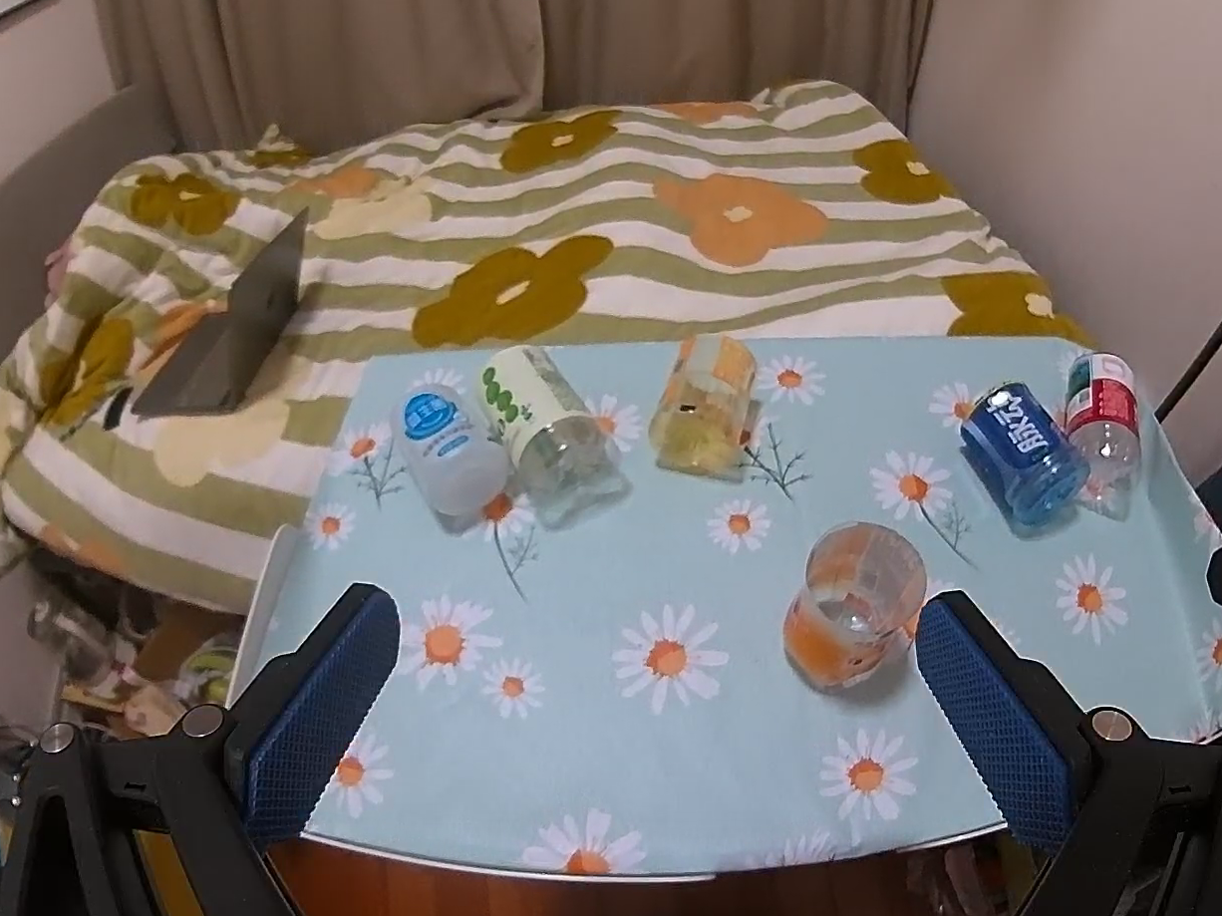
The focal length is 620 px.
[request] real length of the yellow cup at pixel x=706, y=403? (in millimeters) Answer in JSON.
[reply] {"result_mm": 97}
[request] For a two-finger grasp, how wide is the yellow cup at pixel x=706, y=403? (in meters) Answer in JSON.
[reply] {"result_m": 0.061}
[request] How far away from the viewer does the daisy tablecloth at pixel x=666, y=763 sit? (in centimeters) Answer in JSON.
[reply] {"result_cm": 28.9}
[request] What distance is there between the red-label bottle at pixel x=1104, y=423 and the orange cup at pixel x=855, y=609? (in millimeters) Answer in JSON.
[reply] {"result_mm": 269}
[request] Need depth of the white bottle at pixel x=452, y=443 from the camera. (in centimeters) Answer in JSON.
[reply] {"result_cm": 36.7}
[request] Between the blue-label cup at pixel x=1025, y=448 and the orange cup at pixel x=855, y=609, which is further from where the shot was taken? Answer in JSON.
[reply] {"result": "blue-label cup"}
